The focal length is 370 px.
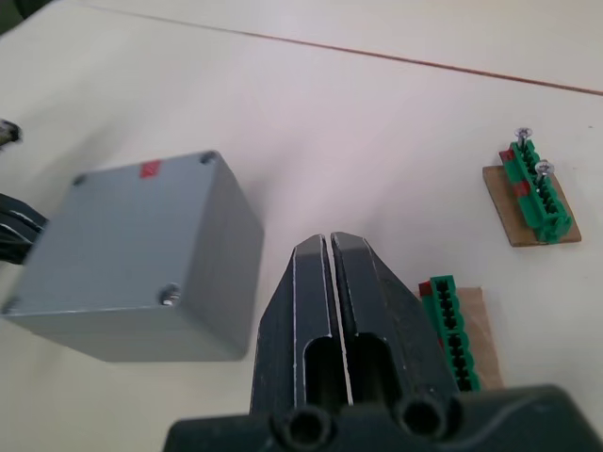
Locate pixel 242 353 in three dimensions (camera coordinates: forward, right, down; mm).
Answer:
(160, -25, 57)

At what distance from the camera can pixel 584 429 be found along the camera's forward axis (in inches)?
1.75

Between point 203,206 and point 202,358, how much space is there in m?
0.067

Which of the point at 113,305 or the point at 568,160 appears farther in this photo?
the point at 568,160

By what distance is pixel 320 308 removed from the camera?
0.226ft

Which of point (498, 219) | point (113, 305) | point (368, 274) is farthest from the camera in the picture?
point (498, 219)

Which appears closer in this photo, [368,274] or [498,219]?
[368,274]

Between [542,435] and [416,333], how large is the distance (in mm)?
23

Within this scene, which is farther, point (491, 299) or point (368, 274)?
point (491, 299)

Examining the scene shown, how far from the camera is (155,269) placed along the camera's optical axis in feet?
0.419

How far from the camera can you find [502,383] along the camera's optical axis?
13.8 centimetres

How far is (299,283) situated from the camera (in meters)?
0.075

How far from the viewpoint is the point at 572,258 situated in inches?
6.26

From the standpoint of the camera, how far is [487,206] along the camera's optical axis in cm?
18.1

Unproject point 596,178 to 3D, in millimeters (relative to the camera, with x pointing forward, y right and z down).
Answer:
(180, 146, -22)

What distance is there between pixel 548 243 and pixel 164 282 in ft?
0.529

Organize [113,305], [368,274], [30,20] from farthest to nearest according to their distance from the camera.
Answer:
[30,20], [113,305], [368,274]

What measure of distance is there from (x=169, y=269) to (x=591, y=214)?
186mm

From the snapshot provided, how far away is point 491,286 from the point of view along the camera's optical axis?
158 millimetres

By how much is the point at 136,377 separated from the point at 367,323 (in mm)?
141

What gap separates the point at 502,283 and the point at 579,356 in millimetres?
37

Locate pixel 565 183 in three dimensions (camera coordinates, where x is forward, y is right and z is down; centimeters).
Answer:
(18.1, 13.2, -1.9)

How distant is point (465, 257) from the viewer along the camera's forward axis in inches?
6.59
